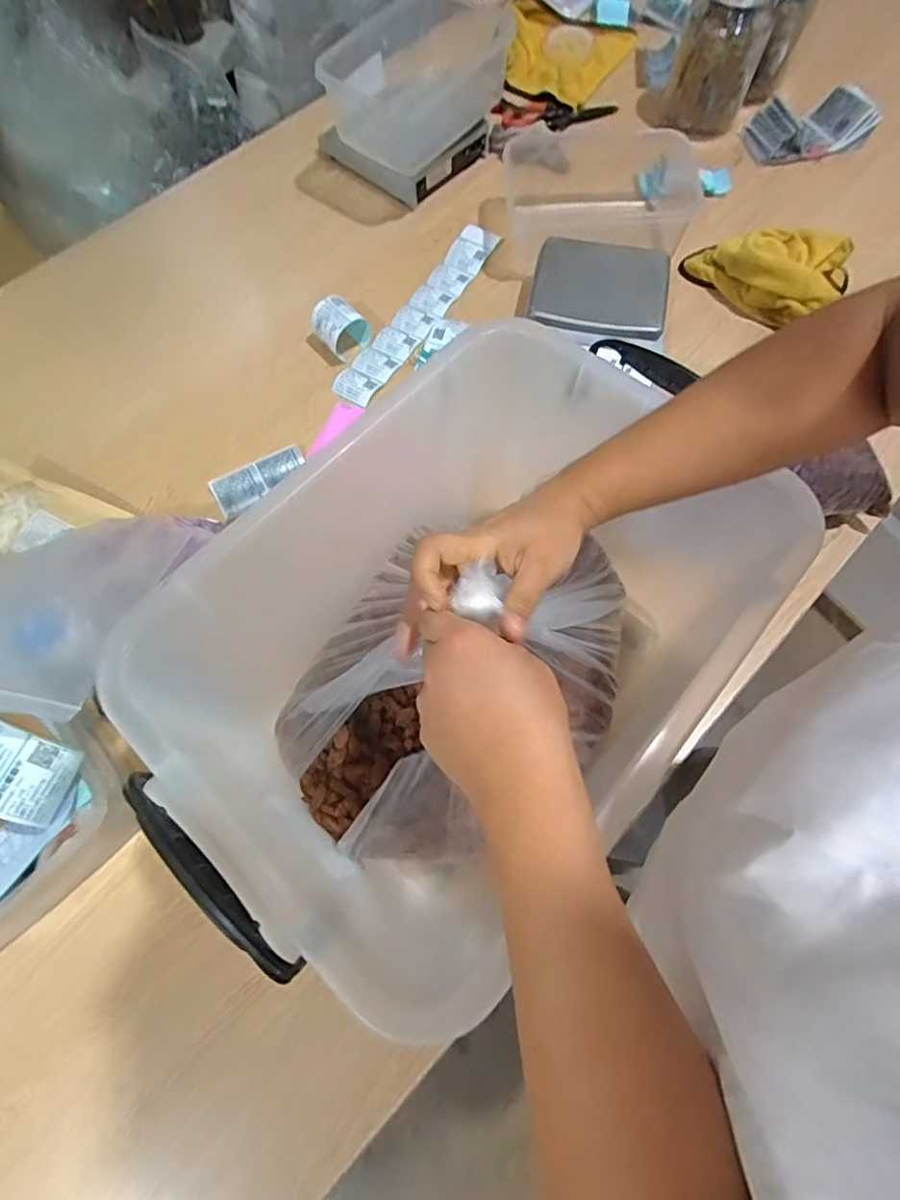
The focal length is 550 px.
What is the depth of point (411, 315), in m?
0.793
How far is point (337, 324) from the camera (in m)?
0.741
